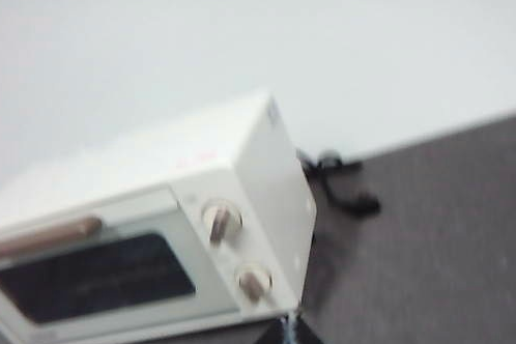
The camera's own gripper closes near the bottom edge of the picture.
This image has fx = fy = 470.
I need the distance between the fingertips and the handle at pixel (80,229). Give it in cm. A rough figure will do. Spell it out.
Thirty-four centimetres

